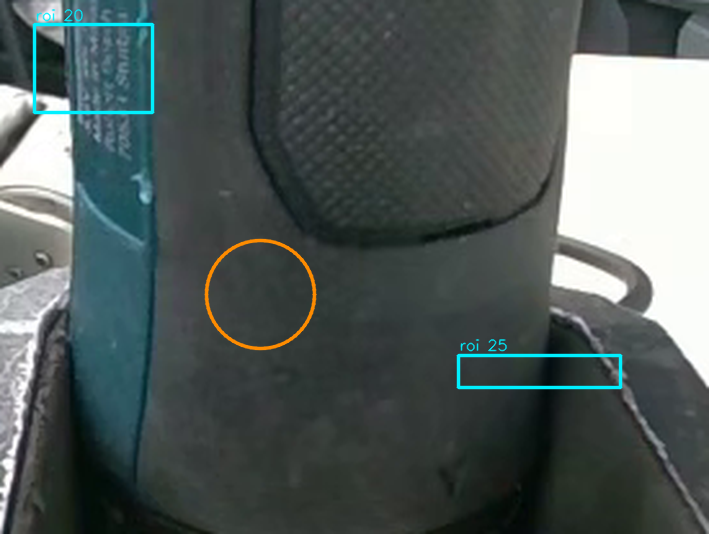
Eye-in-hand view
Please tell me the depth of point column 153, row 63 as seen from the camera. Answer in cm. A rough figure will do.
6 cm

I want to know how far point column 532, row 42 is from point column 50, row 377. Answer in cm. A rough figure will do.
4 cm

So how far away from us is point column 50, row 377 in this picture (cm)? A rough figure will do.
7 cm

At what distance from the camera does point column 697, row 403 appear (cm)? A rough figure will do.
7 cm

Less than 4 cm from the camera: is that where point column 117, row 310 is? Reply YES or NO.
NO

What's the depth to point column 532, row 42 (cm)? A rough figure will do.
7 cm

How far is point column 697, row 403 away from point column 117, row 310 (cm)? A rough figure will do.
4 cm

